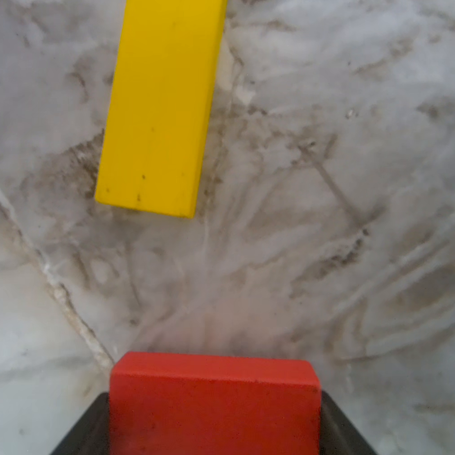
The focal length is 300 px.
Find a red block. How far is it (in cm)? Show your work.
Position in the image: (214, 420)
Edge pixels: (110, 415), (319, 426)
Size in the image = √((319 - 110)² + (426 - 415)²) = 209 px
Physical size ≈ 5.9 cm
Depth = focal length · physical size / size in the image = 300 · 5.9 / 209 = 8.5 cm
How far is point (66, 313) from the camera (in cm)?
10.7
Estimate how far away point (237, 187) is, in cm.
10.4
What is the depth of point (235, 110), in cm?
10.5
